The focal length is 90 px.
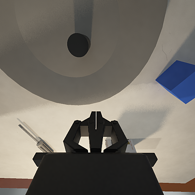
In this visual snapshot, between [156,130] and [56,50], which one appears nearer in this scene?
[56,50]

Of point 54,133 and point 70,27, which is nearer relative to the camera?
point 70,27

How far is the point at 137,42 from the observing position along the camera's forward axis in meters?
0.136

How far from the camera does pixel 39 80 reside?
16.5 cm

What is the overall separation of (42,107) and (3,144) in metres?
0.209

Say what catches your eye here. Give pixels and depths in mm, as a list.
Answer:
- cube (179,80): 139 mm
- screwdriver (39,143): 264 mm
- cylinder (78,44): 101 mm
- plate (50,57): 152 mm

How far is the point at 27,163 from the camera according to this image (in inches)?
13.64

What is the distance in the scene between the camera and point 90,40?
0.462 ft

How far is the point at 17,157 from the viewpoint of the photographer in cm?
32.2

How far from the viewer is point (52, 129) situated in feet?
0.818

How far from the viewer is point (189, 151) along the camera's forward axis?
319mm

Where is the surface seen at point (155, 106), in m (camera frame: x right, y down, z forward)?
(0.132, 0.020, 0.215)

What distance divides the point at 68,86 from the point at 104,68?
2.93 inches

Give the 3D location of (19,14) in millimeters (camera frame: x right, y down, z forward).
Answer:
(-103, -109, 124)

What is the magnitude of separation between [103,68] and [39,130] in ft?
0.765

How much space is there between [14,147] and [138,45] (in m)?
0.422

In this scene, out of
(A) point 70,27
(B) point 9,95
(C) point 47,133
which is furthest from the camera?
(C) point 47,133

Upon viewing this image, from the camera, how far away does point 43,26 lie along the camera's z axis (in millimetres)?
131
